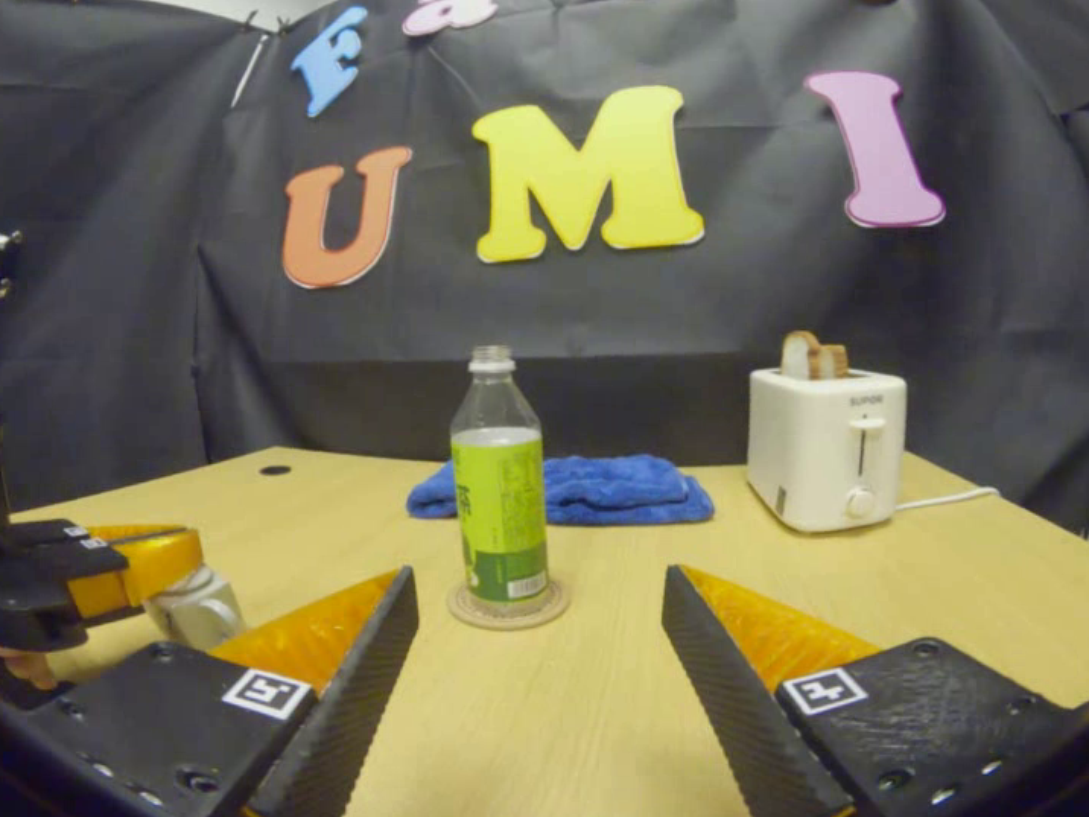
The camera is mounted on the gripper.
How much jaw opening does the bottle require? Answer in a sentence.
That'd be about 5.8 cm.
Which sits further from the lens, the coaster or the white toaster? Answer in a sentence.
That would be the white toaster.
